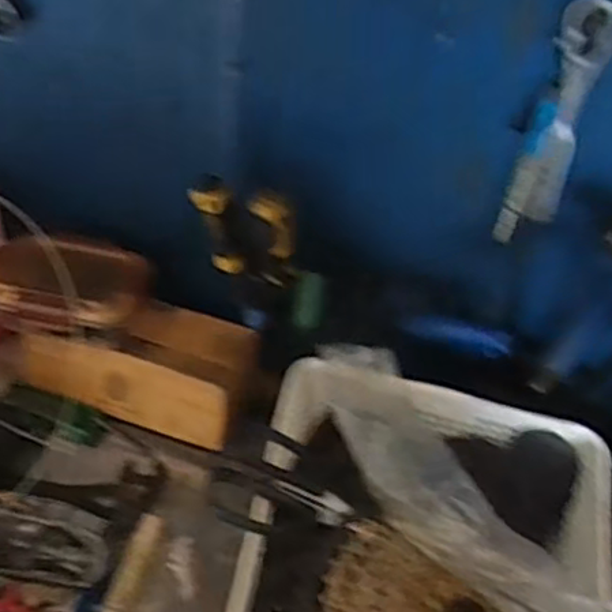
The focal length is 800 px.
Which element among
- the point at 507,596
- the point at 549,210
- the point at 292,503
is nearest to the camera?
the point at 507,596

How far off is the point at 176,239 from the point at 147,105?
0.126m

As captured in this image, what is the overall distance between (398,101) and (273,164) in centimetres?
12.0

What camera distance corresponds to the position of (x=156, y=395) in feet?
2.441

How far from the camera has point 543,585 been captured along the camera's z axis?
1.666 feet

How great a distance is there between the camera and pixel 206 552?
734mm

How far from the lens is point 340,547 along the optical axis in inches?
20.90

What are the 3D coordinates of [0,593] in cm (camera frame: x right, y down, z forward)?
(-25.0, 23.6, 63.0)

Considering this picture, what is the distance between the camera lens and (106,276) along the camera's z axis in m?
0.711

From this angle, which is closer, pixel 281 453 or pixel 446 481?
pixel 446 481

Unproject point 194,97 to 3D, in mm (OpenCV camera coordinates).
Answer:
(-90, -167, 647)

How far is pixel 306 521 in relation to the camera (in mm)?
548

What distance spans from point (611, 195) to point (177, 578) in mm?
465

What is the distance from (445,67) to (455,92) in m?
0.020

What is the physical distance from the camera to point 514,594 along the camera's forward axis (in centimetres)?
50.4

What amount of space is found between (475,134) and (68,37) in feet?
1.097

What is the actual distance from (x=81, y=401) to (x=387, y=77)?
16.29 inches

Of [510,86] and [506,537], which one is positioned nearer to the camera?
[506,537]

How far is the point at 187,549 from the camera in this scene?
68.9 centimetres

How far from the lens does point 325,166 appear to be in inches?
25.93

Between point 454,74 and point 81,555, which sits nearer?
point 454,74

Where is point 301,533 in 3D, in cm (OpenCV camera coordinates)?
(-0.3, 15.9, 54.8)

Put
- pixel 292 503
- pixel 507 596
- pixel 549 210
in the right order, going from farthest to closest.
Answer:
1. pixel 549 210
2. pixel 292 503
3. pixel 507 596
